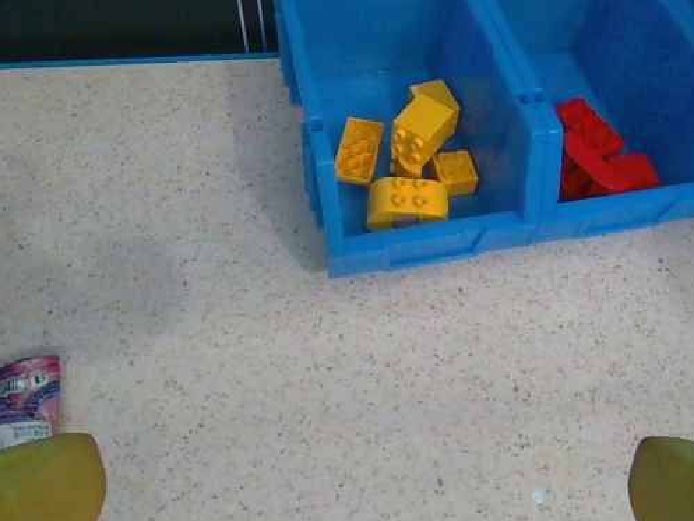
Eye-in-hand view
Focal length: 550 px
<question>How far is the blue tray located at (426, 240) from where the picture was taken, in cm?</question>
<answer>37.8 centimeters</answer>
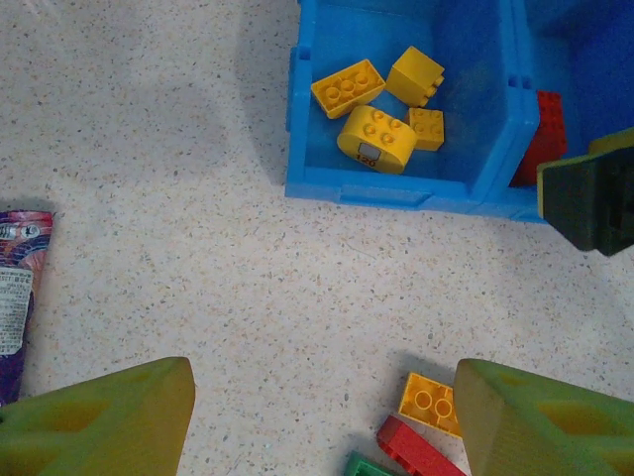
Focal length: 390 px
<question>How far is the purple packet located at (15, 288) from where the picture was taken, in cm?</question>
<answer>26.9 centimeters</answer>
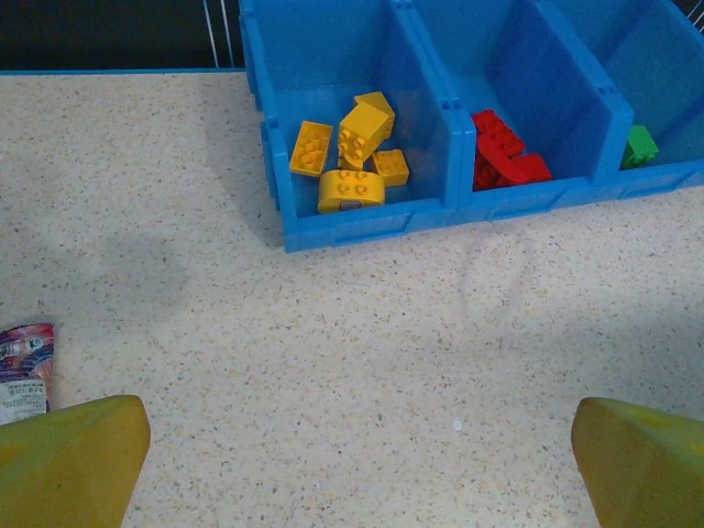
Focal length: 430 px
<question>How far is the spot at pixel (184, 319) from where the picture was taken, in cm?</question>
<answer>36.3 centimeters</answer>
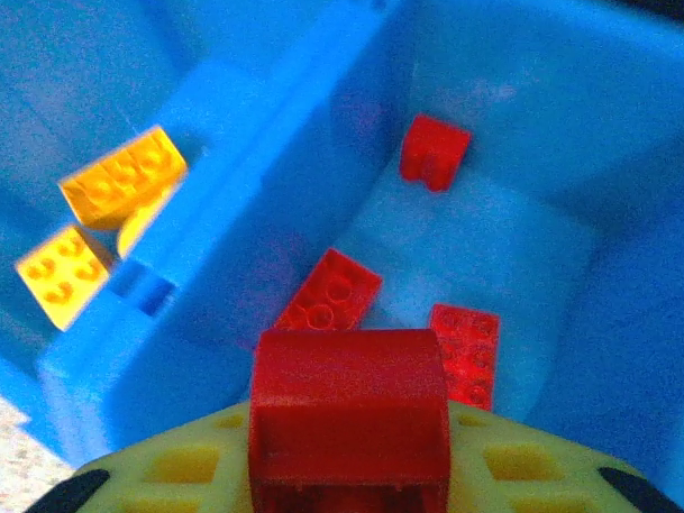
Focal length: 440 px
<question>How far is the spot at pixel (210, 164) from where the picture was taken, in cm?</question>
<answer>14.1 centimeters</answer>
